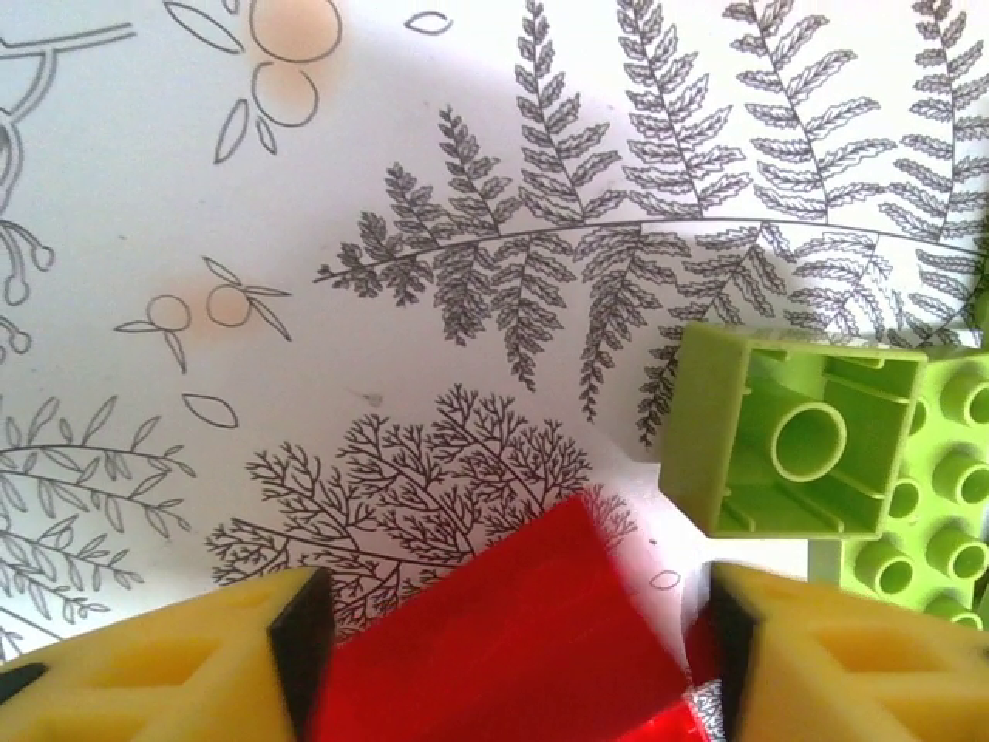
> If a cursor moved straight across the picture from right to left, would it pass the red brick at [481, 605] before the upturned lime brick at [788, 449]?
No.
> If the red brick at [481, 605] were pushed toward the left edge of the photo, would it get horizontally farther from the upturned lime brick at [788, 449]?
Yes.
